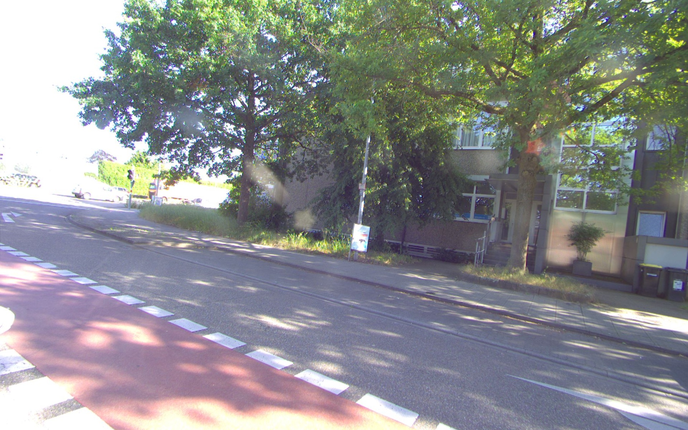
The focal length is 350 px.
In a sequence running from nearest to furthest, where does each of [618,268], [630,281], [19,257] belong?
[19,257]
[630,281]
[618,268]

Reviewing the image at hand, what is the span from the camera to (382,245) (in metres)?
16.1

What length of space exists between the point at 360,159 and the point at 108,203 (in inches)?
1229

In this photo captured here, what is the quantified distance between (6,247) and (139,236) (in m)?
4.35

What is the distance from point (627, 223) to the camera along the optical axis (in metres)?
15.6

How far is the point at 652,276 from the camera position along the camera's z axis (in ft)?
38.6

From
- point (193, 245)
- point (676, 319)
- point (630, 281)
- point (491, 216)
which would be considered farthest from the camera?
point (491, 216)

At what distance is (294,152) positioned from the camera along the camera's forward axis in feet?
69.5

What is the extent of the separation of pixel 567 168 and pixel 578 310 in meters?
7.79

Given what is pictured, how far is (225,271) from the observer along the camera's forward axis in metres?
8.74

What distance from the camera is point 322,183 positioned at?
2396 cm

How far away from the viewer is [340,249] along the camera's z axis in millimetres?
12782

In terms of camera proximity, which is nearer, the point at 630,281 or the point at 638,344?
the point at 638,344

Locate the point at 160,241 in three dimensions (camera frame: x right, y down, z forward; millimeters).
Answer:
(-6099, 543, 11642)

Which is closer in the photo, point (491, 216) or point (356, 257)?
point (356, 257)

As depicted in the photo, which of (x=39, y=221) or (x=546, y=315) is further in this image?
(x=39, y=221)

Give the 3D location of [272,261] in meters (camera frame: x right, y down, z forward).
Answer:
(-2.18, 1.07, 10.60)

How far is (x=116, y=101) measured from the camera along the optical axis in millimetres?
12607

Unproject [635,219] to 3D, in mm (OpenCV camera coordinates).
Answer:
(12891, -211, 15706)

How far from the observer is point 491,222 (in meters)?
15.8

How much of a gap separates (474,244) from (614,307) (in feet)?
32.3

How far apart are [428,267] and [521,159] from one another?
493 centimetres

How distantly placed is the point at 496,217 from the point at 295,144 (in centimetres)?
1171
